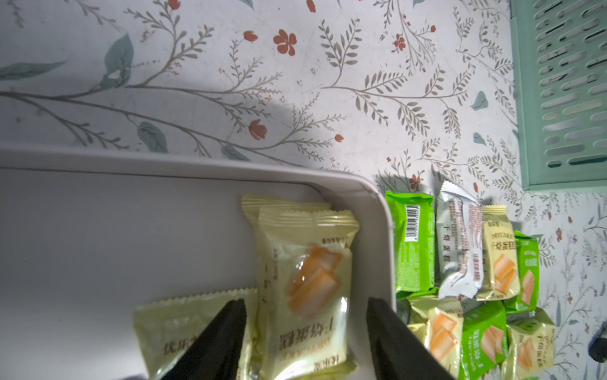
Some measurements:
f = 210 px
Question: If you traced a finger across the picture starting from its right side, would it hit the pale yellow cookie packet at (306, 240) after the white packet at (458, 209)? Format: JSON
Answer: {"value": "yes"}

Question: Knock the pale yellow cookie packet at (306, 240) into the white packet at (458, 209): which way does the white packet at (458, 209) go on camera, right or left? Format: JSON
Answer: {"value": "right"}

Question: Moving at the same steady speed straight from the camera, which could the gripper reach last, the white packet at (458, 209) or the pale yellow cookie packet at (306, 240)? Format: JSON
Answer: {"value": "the white packet"}

